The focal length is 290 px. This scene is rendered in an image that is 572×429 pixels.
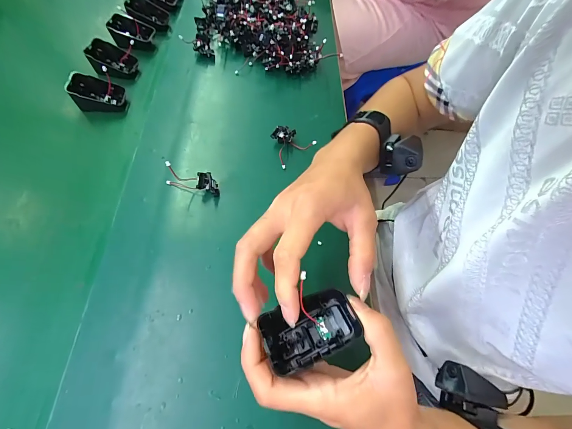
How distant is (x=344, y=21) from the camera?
2.373 feet

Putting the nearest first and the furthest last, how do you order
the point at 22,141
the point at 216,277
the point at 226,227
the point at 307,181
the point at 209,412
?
the point at 307,181, the point at 209,412, the point at 216,277, the point at 226,227, the point at 22,141

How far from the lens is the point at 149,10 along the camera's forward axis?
54.9 centimetres

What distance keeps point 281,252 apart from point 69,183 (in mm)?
1307

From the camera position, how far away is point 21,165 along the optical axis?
1035 mm

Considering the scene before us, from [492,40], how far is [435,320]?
11.63 inches

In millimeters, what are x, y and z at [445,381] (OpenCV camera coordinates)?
(150, 157, 273)

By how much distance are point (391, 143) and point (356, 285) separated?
17.1 centimetres

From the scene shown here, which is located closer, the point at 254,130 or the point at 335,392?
the point at 335,392

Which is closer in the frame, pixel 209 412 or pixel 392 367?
pixel 392 367

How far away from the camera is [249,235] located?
0.694 feet

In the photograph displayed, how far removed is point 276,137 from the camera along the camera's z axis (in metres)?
0.411

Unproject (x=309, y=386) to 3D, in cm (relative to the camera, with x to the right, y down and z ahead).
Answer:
(1.5, 11.3, 19.1)

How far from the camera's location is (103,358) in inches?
10.75

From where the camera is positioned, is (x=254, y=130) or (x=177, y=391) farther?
(x=254, y=130)

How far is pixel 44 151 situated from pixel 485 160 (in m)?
1.349

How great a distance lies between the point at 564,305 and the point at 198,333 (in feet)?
1.056

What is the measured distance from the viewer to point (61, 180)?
114.2cm

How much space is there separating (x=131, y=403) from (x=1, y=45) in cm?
102.4

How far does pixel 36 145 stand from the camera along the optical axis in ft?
3.408

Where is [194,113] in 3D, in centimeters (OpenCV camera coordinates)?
(-13.6, -15.1, 43.3)

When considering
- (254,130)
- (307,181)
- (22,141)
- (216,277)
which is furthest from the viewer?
(22,141)

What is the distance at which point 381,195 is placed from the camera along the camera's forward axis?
1.734 feet
